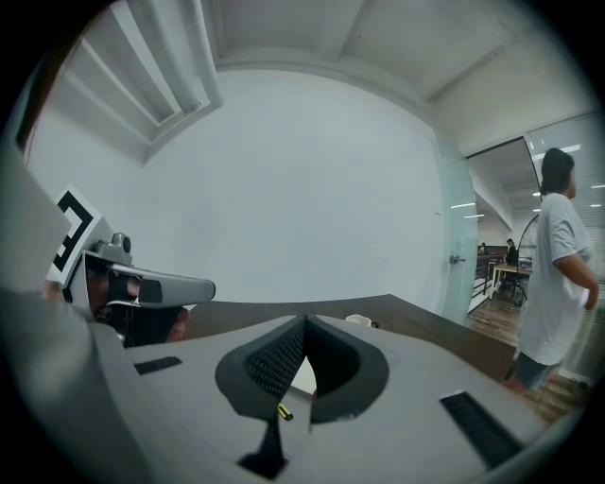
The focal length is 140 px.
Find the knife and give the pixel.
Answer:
[283, 411]

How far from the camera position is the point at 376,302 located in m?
0.818

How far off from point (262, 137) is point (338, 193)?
60.8 cm

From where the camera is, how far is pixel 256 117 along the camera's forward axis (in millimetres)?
750

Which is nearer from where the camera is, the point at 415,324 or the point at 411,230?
the point at 415,324

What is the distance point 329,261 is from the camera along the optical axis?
868 millimetres

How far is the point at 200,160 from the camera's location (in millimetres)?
693

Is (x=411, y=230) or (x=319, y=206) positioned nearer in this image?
(x=319, y=206)

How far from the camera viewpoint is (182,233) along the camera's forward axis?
69.0 centimetres

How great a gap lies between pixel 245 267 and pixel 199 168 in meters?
0.662

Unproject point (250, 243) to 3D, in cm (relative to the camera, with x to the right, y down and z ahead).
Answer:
(-30.7, 0.2, 77.6)

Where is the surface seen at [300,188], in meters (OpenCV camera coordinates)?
(-0.032, -0.325, 0.823)

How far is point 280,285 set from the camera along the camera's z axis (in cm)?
81.4

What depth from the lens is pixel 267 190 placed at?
2.579 feet

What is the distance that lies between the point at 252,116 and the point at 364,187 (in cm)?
90.5

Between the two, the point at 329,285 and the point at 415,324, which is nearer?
the point at 415,324

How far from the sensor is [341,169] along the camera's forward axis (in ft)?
2.869

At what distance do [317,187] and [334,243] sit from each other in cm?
35.9
